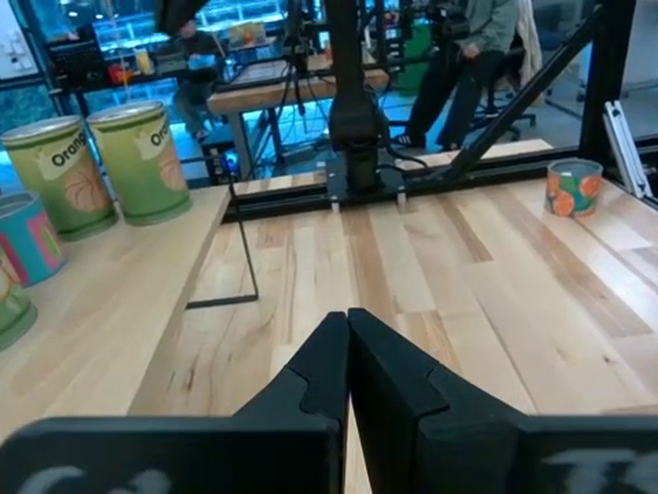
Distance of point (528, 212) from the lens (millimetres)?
648 mm

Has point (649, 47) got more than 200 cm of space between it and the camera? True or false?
True

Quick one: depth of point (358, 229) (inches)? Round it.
26 in

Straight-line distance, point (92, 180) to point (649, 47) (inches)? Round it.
181 in

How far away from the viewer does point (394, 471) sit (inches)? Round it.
3 in

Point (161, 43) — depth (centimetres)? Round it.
358 cm

